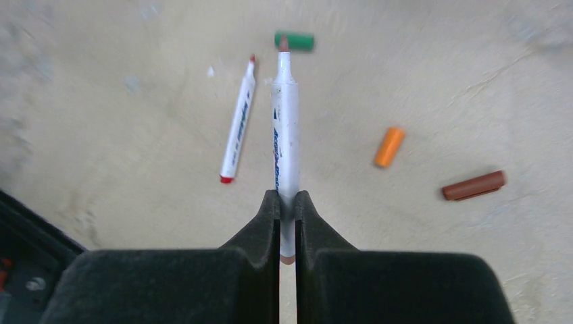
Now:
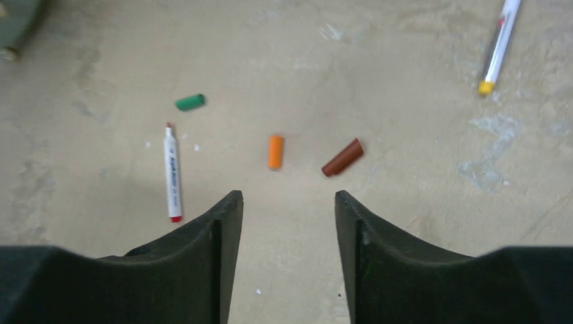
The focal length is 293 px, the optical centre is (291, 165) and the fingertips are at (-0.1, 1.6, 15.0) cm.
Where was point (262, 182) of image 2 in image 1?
[357, 175]
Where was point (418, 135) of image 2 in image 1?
[570, 191]
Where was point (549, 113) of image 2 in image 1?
out of view
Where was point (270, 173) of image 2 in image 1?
[371, 168]
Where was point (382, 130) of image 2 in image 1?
[529, 170]
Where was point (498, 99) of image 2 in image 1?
out of view
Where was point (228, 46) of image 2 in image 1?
out of view
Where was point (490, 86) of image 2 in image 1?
out of view
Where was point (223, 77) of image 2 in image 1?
[350, 25]
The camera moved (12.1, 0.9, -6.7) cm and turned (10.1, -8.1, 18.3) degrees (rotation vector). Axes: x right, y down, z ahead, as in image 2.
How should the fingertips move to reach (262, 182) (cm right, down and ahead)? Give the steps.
In image 1: (357, 175)
Lens distortion: small
Corrected for the turn = (357, 175) rotated by (-10.1, 8.1, -18.3) degrees = (411, 199)
Disparity in x = 411 - 262 = 149 px
Pixels from centre = 411 - 291 = 120 px
Depth = (focal length * move right - pixels from centre * move ahead) / disparity = (293 * 12.1 - 120 * (-6.7)) / 149 = (3545.3 - (-804)) / 149 = 4349.3 / 149 = 29.2 cm
Right of the camera = (x - centre x) * depth / focal length = (262 - 291) * 29.2 / 293 = -2.9 cm
Down from the camera = (y - centre y) * depth / focal length = (182 - 165) * 29.2 / 293 = 1.7 cm
From the fingertips = (right, down, depth) - fingertips = (-2.9, 1.7, 29.2) - (-0.1, 1.6, 15.0) = (-2.8, 0.1, 14.2) cm
Between the fingers? no
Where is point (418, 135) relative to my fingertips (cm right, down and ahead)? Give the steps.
In image 1: (570, 191)
Lens distortion: small
Corrected for the turn = (570, 191) rotated by (-10.1, 8.1, -18.3) degrees = (664, 139)
Disparity in x = 664 - 418 = 246 px
Pixels from centre = 664 - 291 = 373 px
Depth = (focal length * move right - pixels from centre * move ahead) / disparity = (293 * 12.1 - 373 * (-6.7)) / 246 = (3545.3 - (-2499.1)) / 246 = 6044.4 / 246 = 24.6 cm
Right of the camera = (x - centre x) * depth / focal length = (418 - 291) * 24.6 / 293 = 10.7 cm
Down from the camera = (y - centre y) * depth / focal length = (135 - 165) * 24.6 / 293 = -2.5 cm
From the fingertips = (right, down, depth) - fingertips = (10.7, -2.5, 24.6) - (-0.1, 1.6, 15.0) = (10.8, -4.1, 9.6) cm
Between the fingers? no
